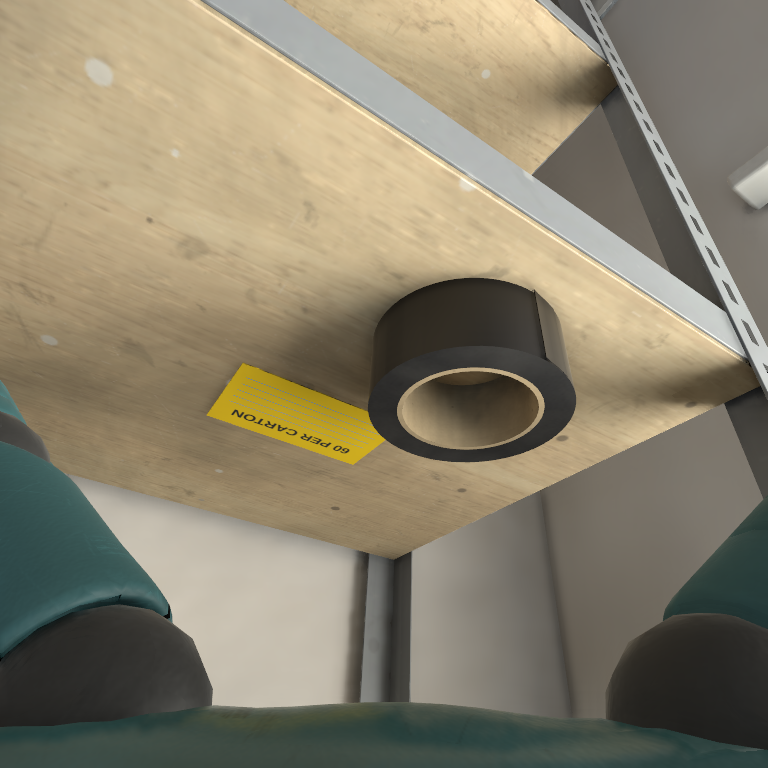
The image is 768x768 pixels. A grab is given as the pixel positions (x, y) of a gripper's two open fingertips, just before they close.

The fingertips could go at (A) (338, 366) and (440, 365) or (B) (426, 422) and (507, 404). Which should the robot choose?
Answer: A

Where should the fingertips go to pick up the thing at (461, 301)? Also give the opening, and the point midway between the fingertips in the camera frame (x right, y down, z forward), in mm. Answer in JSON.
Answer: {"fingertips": [[346, 397], [447, 376]], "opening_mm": 68, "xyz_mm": [7, 2, 336]}

